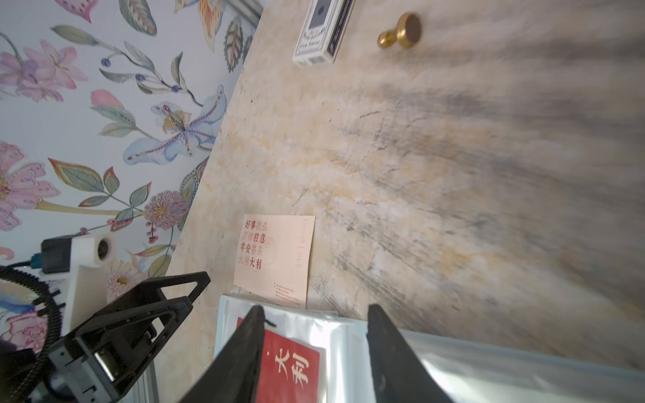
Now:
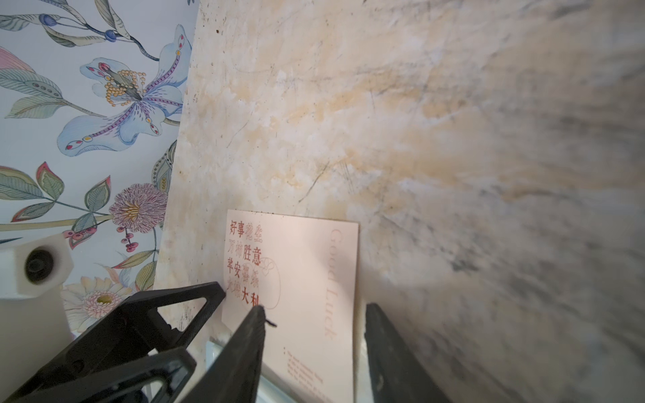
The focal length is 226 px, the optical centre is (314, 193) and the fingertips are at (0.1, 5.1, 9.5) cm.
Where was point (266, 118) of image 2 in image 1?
[279, 160]
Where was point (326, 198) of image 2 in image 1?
[305, 204]
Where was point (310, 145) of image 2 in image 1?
[300, 178]
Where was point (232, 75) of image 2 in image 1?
[259, 131]
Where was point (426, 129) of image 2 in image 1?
[344, 178]
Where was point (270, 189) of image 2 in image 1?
[276, 199]
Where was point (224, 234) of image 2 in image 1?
[240, 227]
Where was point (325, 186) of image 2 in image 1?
[305, 199]
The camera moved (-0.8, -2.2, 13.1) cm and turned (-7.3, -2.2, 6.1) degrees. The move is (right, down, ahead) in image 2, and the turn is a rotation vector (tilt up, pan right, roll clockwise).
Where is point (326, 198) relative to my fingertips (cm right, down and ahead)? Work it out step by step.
Same point in image 1: (305, 204)
Lens distortion: small
Corrected for the turn = (305, 204) rotated by (7.3, 2.2, -6.1) degrees = (313, 176)
Shift in y = 176 − 198 = -22 px
Pixels from centre = 176 − 193 = -17 px
Depth = (focal length × move down − pixels from centre × move ahead) / shift = (226 × (-2.2) − (-17) × 13.1) / (-22) = (-497.2 − (-222.7)) / (-22) = -274.5 / (-22) = 12.5 cm
Right of the camera = (x − centre x) × depth / focal length = (326 − 314) × 12.5 / 226 = 0.7 cm
Down from the camera = (y − centre y) × depth / focal length = (198 − 193) × 12.5 / 226 = 0.3 cm
Offset = (right, down, depth) − fingertips = (0.7, 0.3, 12.5) − (0.1, 5.1, 9.5) = (0.6, -4.8, 3.0) cm
Between the fingers? no
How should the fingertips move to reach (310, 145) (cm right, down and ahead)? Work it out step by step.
Same point in image 1: (300, 178)
Lens distortion: small
Corrected for the turn = (300, 178) rotated by (7.3, 2.2, -6.1) degrees = (305, 150)
Shift in x = 305 − 310 = -5 px, too small to triangulate
Depth ≈ 13.2 cm
Right of the camera ≈ -0.2 cm
Down from the camera ≈ -2.6 cm
Offset = (right, down, depth) − fingertips = (-0.2, -2.6, 13.2) − (0.1, 5.1, 9.5) = (-0.3, -7.7, 3.7) cm
Between the fingers? no
